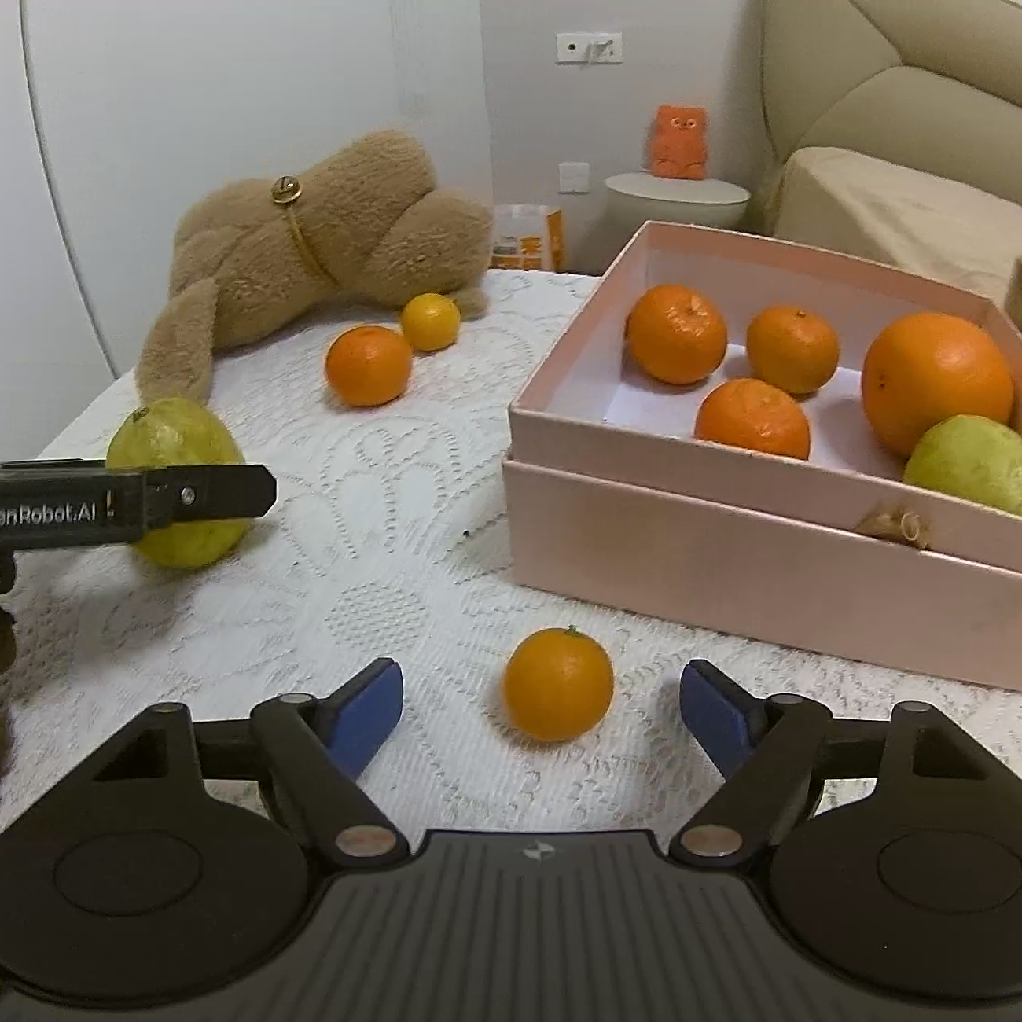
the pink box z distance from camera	14.7 cm
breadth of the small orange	2.9 cm
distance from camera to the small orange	13.8 cm
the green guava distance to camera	14.9 cm
